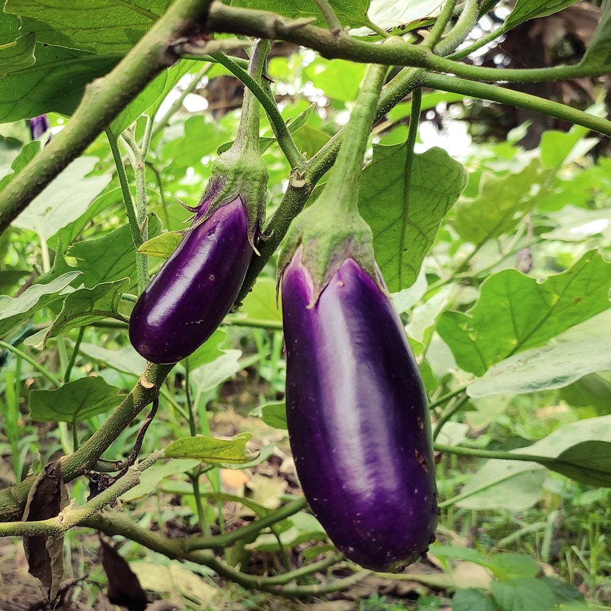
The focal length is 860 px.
> Camera-to-green leaf at pixel x=411, y=214 range (centimeters)? Roughly is fine.
55 centimetres
> Tell me the distance from the camera to the green calyx at pixel x=338, y=204. Answer in centimeters. Roughly is fine.
38 centimetres
> Which is the far one, point x=369, y=341 or point x=140, y=74?
point x=369, y=341
> Depth of the purple eggplant at pixel x=357, y=416 from the viewer (centimeters)? Roughly is fine.
34 centimetres
> Looking at this photo, what's the depth of point x=391, y=176 (centimeters)? Roughly is fine.
54 centimetres
> Is distance camera to point x=374, y=362 smaller than 21 centimetres?
no
> Distance of the purple eggplant at pixel x=357, y=416 relative to the green calyx at pixel x=338, y=204 (centimeters)? Roughly is fine.
10 centimetres
